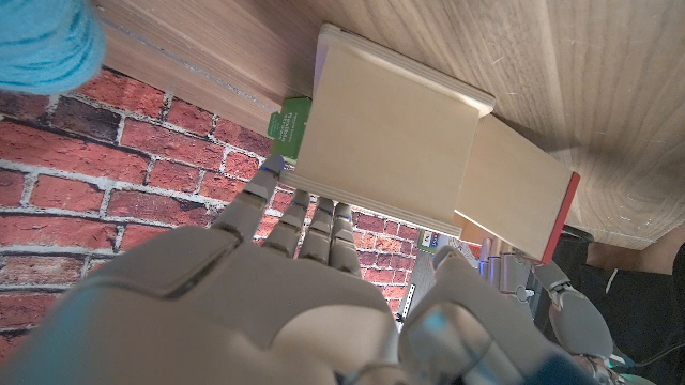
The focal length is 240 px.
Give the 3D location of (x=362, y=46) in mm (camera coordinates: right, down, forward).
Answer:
(11, -101, 167)

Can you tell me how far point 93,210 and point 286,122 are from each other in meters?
0.471

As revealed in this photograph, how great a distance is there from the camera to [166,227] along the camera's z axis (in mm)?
564

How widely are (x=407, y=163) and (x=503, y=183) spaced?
103 mm

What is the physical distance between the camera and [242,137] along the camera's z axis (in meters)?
0.632

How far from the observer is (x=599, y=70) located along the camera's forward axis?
143mm

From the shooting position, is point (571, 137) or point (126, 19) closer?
point (571, 137)

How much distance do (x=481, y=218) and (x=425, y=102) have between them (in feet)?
0.347

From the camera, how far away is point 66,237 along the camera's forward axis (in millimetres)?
464

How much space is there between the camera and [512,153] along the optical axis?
21.3 cm

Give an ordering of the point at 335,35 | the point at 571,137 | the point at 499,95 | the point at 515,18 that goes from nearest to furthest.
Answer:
the point at 515,18 → the point at 335,35 → the point at 499,95 → the point at 571,137

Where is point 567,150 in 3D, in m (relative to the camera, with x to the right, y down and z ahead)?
(0.230, -0.049, 0.247)

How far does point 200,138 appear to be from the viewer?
571 millimetres

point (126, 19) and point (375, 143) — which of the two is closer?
point (375, 143)

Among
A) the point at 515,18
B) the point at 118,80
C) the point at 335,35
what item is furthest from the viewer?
the point at 118,80

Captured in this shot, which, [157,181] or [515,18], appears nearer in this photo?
[515,18]

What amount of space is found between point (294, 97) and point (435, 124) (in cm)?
21.3

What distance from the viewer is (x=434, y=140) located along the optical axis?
0.180 m

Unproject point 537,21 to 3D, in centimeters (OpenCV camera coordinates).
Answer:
(10.0, -8.7, 12.4)

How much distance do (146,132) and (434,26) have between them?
0.599m

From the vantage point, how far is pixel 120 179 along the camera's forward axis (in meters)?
0.495

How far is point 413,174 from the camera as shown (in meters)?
0.176

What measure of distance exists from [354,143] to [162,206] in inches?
22.90
